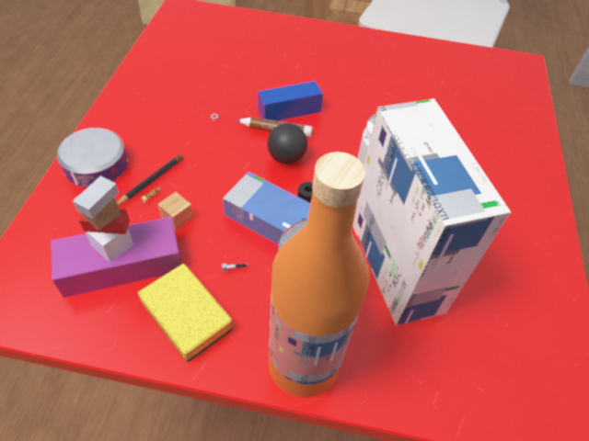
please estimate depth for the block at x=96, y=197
Along the camera's viewing axis, the block at x=96, y=197 is 48.7 centimeters out.
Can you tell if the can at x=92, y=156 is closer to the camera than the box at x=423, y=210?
Nope
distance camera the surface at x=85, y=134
The estimated depth of the surface at x=85, y=134 from the camera is 67.8 centimeters.
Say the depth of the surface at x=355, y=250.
The camera is separated from the surface at x=355, y=250 by 35.8 centimeters.
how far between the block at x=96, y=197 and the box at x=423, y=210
The block at x=96, y=197 and the box at x=423, y=210 sit about 31.1 centimeters from each other.
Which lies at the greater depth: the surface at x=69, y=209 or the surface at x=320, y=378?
Comparing the surface at x=320, y=378 and the surface at x=69, y=209, the more distant object is the surface at x=69, y=209.
